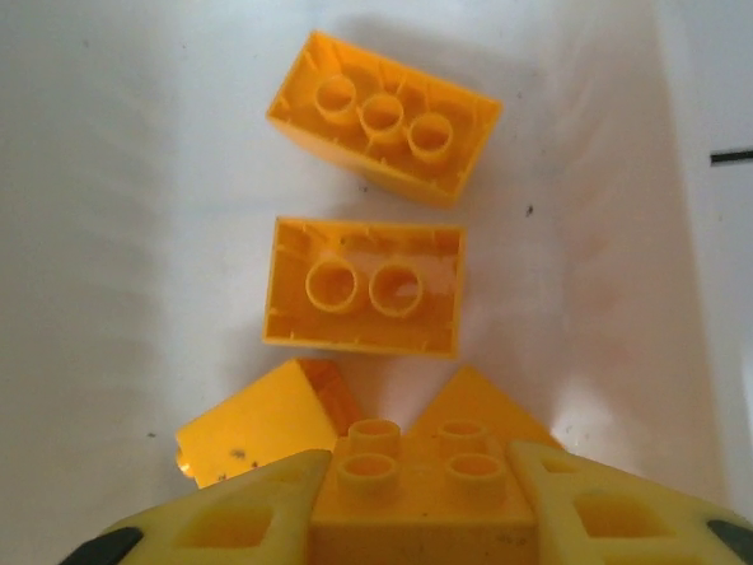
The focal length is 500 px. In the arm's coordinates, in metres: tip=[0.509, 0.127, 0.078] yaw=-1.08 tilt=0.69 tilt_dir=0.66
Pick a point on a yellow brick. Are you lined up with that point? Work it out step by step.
Yellow brick: pixel (410, 518)
Where the gripper would land if lowered straight down: (417, 473)
Gap right in the image ≈ 0.003 m
Gap up in the image ≈ -0.001 m
Image right, in the arm's axes = (cos(yaw), sin(yaw)) = (cos(-1.08), sin(-1.08)) = (0.471, -0.882)
Image up, in the arm's axes = (-sin(yaw), cos(yaw)) = (0.882, 0.471)
Move = gap right × image right + gap up × image up = 0.003 × (0.471, -0.882) + (-0.001) × (0.882, 0.471) = (0.001, -0.003) m
New position = tip + move = (0.509, 0.127) + (0.001, -0.003) = (0.510, 0.124) m
Distance to move = √(0.001² + (-0.003)²) = 0.003 m
Lined up (within 0.02 m)? 0.003 < 0.02, so yes
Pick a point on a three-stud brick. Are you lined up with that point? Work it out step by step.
Three-stud brick: pixel (384, 118)
Where the gripper would land if lowered straight down: (417, 473)
Gap right in the image ≈ -0.013 m
Gap up in the image ≈ 0.095 m
Image right, in the arm's axes = (cos(yaw), sin(yaw)) = (cos(-1.08), sin(-1.08)) = (0.471, -0.882)
Image up, in the arm's axes = (-sin(yaw), cos(yaw)) = (0.882, 0.471)
Move = gap right × image right + gap up × image up = -0.013 × (0.471, -0.882) + 0.095 × (0.882, 0.471) = (0.078, 0.056) m
New position = tip + move = (0.509, 0.127) + (0.078, 0.056) = (0.587, 0.183) m
Distance to move = √(0.078² + 0.056²) = 0.096 m
Lined up (within 0.02 m)? 0.096 ≥ 0.02, so no
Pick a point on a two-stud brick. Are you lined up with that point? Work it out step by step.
Two-stud brick: pixel (366, 286)
Where the gripper would land if lowered straight down: (417, 473)
Gap right in the image ≈ -0.015 m
Gap up in the image ≈ 0.041 m
Image right, in the arm's axes = (cos(yaw), sin(yaw)) = (cos(-1.08), sin(-1.08)) = (0.471, -0.882)
Image up, in the arm's axes = (-sin(yaw), cos(yaw)) = (0.882, 0.471)
Move = gap right × image right + gap up × image up = -0.015 × (0.471, -0.882) + 0.041 × (0.882, 0.471) = (0.029, 0.033) m
New position = tip + move = (0.509, 0.127) + (0.029, 0.033) = (0.538, 0.160) m
Distance to move = √(0.029² + 0.033²) = 0.044 m
Lined up (within 0.02 m)? 0.044 ≥ 0.02, so no
